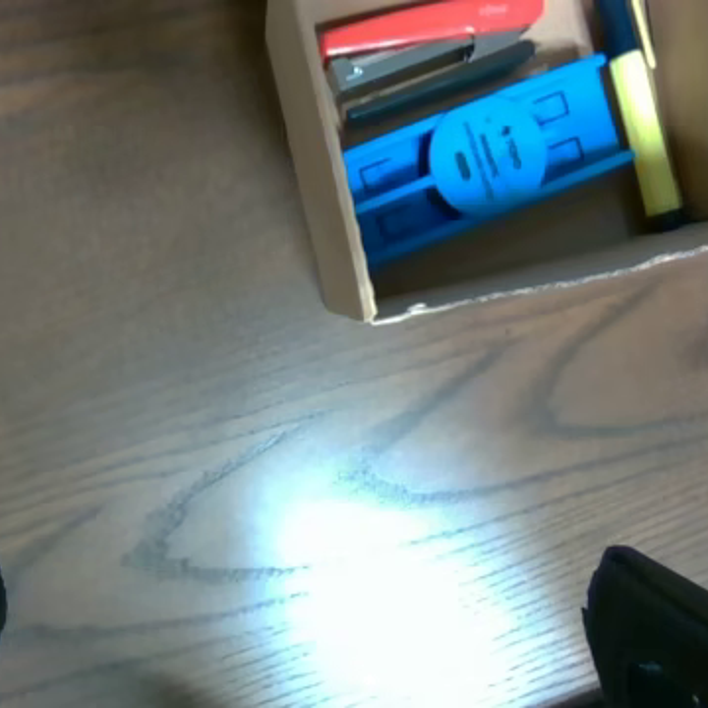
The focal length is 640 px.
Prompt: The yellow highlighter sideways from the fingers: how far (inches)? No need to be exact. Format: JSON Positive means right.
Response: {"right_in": 6}

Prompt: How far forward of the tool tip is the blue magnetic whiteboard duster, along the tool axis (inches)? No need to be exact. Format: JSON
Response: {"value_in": 9}

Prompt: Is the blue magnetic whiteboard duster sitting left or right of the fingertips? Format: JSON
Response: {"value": "right"}

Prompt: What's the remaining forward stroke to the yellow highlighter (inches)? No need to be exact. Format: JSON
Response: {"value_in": 10}

